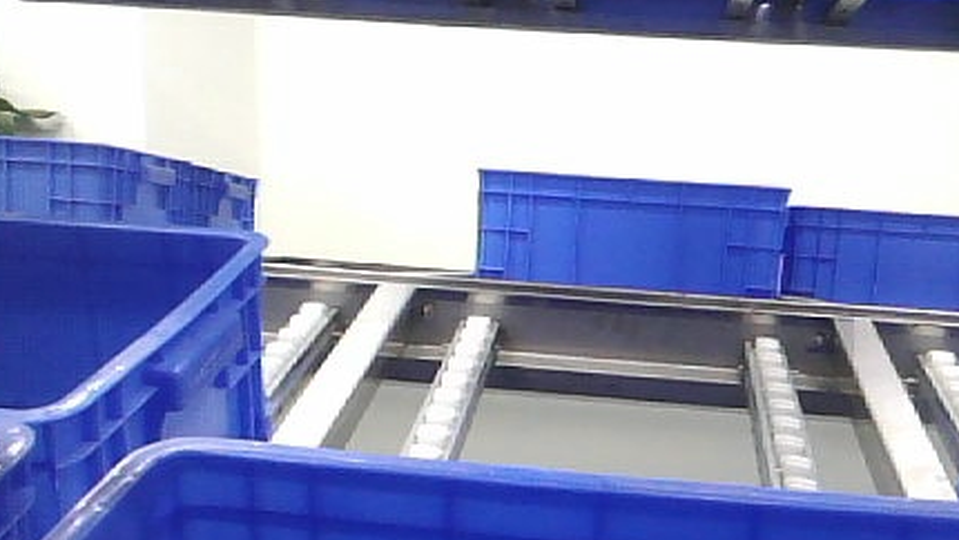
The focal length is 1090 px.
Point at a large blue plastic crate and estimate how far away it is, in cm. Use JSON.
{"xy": [551, 228], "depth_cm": 144.5}
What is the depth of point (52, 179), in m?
1.524
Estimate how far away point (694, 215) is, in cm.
142.7
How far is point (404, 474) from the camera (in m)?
0.490
